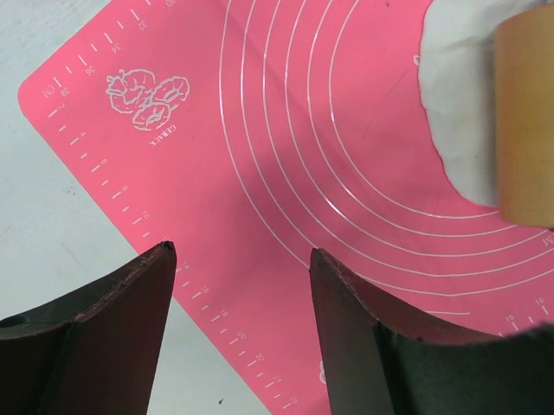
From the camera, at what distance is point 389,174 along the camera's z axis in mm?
215

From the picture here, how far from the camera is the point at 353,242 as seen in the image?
223 mm

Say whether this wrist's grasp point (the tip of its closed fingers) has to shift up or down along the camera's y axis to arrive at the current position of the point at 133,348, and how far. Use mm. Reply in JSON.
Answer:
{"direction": "down", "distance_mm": 20}

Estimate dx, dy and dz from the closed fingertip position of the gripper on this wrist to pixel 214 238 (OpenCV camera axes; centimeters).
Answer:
(-2.3, 0.0, 7.4)

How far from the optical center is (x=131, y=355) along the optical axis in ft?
0.320

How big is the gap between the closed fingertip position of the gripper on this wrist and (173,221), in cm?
8.6

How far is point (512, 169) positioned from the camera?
0.188 m

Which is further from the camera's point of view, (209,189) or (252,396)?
(252,396)

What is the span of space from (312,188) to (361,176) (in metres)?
0.028

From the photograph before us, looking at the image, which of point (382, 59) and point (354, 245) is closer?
point (382, 59)

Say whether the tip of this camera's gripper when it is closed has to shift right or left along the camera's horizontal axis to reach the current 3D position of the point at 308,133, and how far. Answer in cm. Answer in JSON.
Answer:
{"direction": "right", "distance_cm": 3.2}

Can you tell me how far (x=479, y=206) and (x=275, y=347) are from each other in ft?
0.486

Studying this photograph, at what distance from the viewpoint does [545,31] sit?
0.545 feet

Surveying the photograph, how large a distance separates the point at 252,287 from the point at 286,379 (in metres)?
0.068

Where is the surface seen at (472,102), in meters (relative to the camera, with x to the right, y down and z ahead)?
(0.104, -0.056, 0.206)

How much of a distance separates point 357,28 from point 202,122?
96mm

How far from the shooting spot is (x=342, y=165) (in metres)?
0.214

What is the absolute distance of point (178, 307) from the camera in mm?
232

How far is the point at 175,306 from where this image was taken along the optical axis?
0.232 meters

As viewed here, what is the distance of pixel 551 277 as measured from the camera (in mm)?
228

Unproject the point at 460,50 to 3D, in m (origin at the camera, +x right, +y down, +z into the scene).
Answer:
(0.095, -0.082, 0.200)

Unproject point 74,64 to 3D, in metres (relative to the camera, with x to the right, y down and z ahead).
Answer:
(-0.112, -0.080, 0.201)

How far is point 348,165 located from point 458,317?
11.7cm

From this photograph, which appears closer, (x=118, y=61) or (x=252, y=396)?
(x=118, y=61)

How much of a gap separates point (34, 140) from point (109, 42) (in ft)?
0.238
